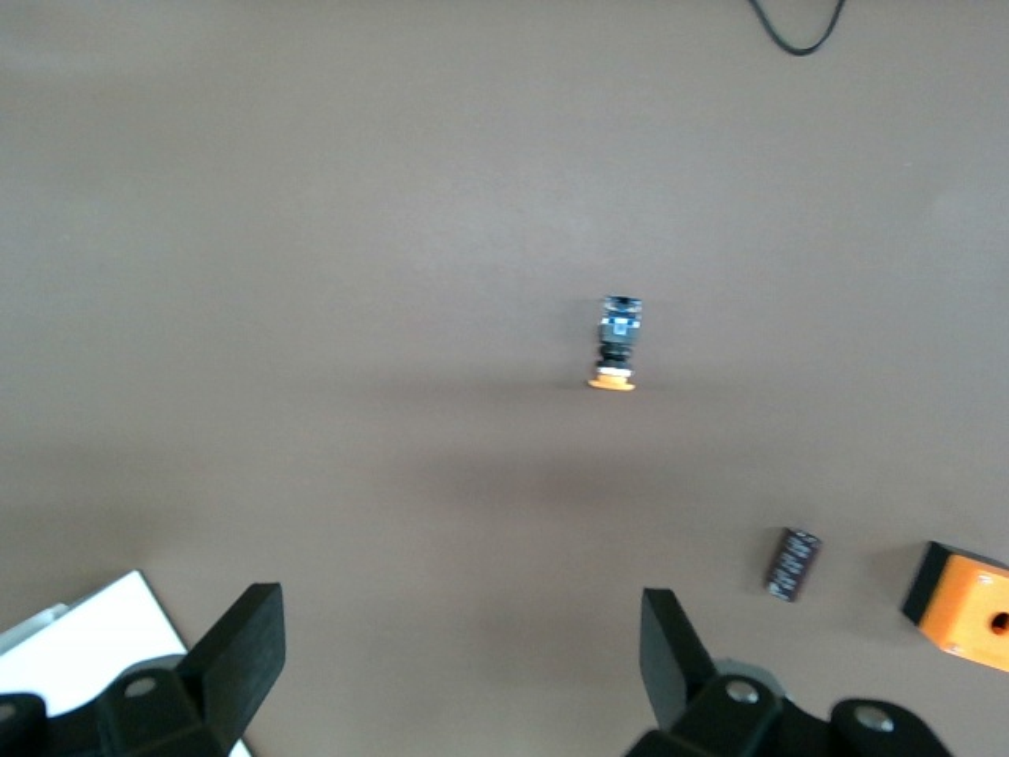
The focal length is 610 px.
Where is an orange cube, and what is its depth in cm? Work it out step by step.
Pixel: (967, 603)
Endpoints: (949, 654), (982, 556)
Span in the image = sqrt((982 - 949)^2 + (654 - 556)^2) = 103 px
Actual span ≈ 8.7 cm
Depth = focal length * actual span / span in the image = 610 * 8.7 / 103 = 51.5 cm
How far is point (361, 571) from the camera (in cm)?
60.0
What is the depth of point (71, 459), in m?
0.604
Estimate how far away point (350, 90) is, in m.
0.536
